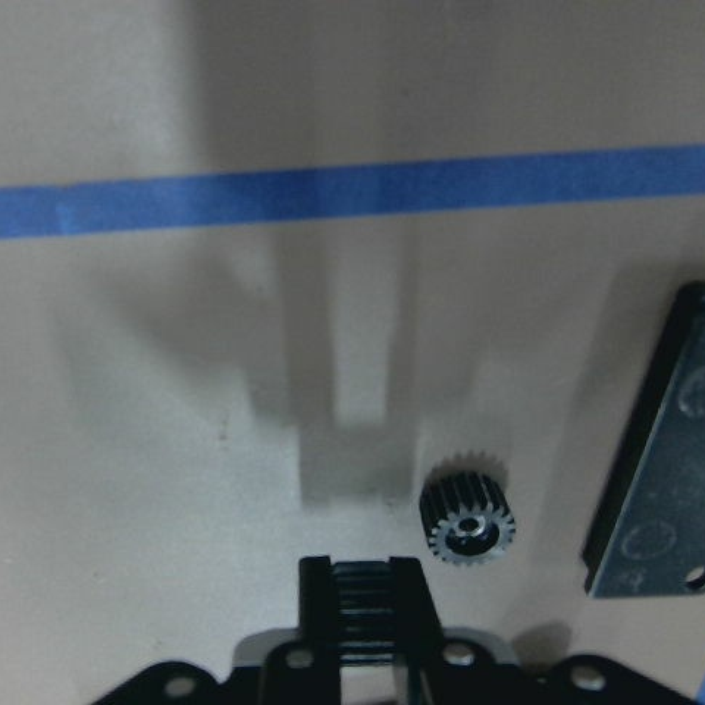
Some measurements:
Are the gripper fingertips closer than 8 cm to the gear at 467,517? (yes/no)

Yes

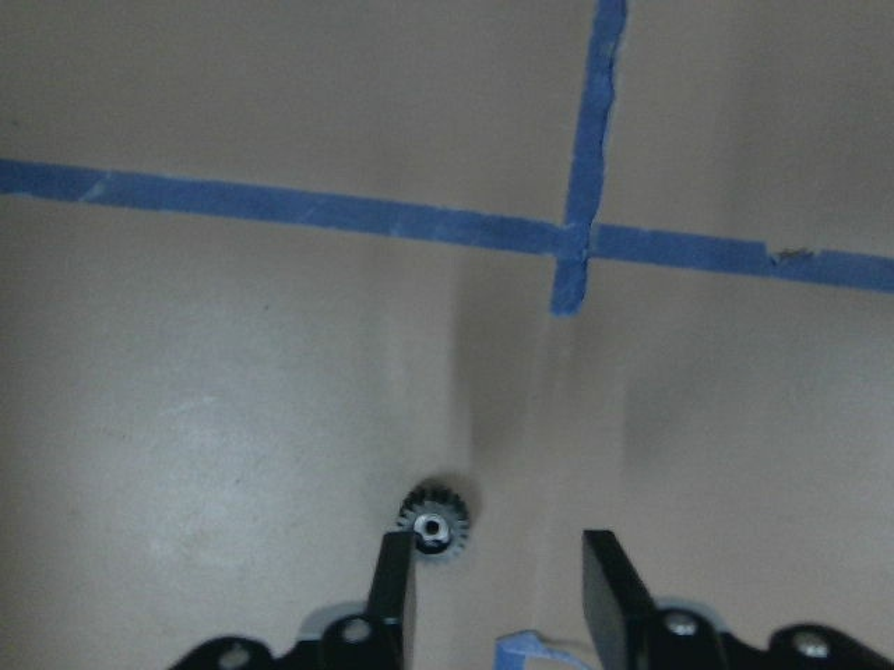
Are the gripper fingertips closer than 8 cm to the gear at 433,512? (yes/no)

Yes

